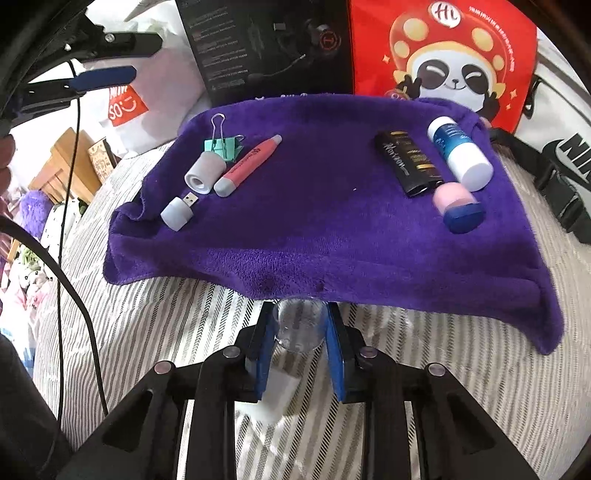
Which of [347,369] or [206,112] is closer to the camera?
[347,369]

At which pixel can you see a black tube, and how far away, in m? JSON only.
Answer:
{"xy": [408, 163], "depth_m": 0.160}

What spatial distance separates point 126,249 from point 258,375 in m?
0.147

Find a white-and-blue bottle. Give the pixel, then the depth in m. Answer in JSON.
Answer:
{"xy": [460, 153], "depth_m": 0.140}

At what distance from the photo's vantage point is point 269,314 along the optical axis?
0.108 meters

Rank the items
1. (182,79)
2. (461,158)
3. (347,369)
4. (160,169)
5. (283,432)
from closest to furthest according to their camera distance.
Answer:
1. (347,369)
2. (283,432)
3. (461,158)
4. (160,169)
5. (182,79)

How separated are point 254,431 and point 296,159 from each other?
0.215 metres

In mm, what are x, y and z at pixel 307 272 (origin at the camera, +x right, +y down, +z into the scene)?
(3, 10, 106)

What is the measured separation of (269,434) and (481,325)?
0.476 feet

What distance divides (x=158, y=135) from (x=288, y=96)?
0.707ft

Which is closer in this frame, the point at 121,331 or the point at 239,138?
the point at 121,331

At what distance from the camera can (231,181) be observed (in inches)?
7.16

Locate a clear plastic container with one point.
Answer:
[299,329]

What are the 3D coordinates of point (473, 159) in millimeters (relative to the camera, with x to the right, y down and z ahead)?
(136, -72, 130)

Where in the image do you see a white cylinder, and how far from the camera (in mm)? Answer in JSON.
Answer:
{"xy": [205, 174], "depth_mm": 180}

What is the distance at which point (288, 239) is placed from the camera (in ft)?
0.510

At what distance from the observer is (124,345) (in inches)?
5.36

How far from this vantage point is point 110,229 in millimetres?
150

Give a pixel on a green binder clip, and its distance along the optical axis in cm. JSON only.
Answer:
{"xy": [222, 148], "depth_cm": 20.8}

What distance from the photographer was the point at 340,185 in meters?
0.174

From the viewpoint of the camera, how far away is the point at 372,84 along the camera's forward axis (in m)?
0.200

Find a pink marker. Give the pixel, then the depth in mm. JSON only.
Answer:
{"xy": [248, 166], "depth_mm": 191}

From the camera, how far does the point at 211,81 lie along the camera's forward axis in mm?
238
